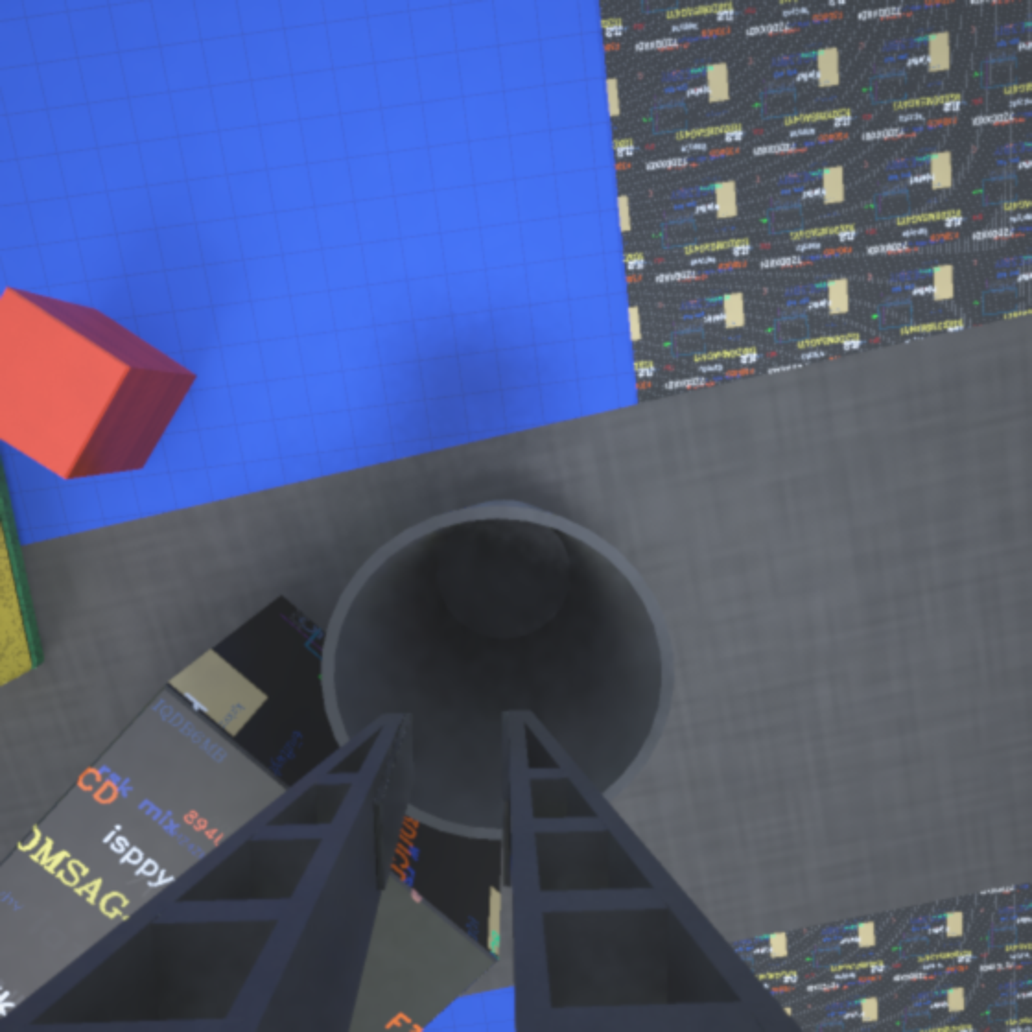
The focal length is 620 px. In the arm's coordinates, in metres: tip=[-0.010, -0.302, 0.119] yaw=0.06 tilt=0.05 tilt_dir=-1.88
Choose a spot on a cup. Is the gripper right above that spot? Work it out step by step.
Cup: pixel (498, 655)
Spot straight below the gripper: (485, 580)
Offset right in the image ≈ 0.005 m
Offset up in the image ≈ -0.026 m
Image right, in the arm's axes = (cos(yaw), sin(yaw)) = (cos(0.06), sin(0.06)) = (0.998, 0.060)
Image up, in the arm's axes = (-sin(yaw), cos(yaw)) = (-0.060, 0.998)
Move = offset right × image right + offset up × image up = 0.005 × (0.998, 0.060) + (-0.026) × (-0.060, 0.998) = (0.007, -0.026) m
Target = tip + move = (-0.010, -0.302) + (0.007, -0.026) = (-0.003, -0.328) m
Length of the move = √(0.007² + (-0.026)²) = 0.027 m
Lined up (within 0.02 m)? 0.027 ≥ 0.02, so no
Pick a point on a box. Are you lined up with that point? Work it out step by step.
Box: pixel (201, 795)
Spot straight below the gripper: (485, 580)
Offset right in the image ≈ -0.076 m
Offset up in the image ≈ -0.038 m
Image right, in the arm's axes = (cos(yaw), sin(yaw)) = (cos(0.06), sin(0.06)) = (0.998, 0.060)
Image up, in the arm's axes = (-sin(yaw), cos(yaw)) = (-0.060, 0.998)
Move = offset right × image right + offset up × image up = -0.076 × (0.998, 0.060) + (-0.038) × (-0.060, 0.998) = (-0.074, -0.042) m
Target = tip + move = (-0.010, -0.302) + (-0.074, -0.042) = (-0.084, -0.344) m
Length of the move = √((-0.074)² + (-0.042)²) = 0.085 m
Lined up (within 0.02 m)? 0.085 ≥ 0.02, so no
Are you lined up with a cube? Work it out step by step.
Cube: pixel (82, 387)
Spot straight below the gripper: (485, 580)
Offset right in the image ≈ -0.126 m
Offset up in the image ≈ 0.077 m
Image right, in the arm's axes = (cos(yaw), sin(yaw)) = (cos(0.06), sin(0.06)) = (0.998, 0.060)
Image up, in the arm's axes = (-sin(yaw), cos(yaw)) = (-0.060, 0.998)
Move = offset right × image right + offset up × image up = -0.126 × (0.998, 0.060) + 0.077 × (-0.060, 0.998) = (-0.130, 0.069) m
Target = tip + move = (-0.010, -0.302) + (-0.130, 0.069) = (-0.140, -0.233) m
Length of the move = √((-0.130)² + 0.069²) = 0.147 m
Lined up (within 0.02 m)? 0.147 ≥ 0.02, so no
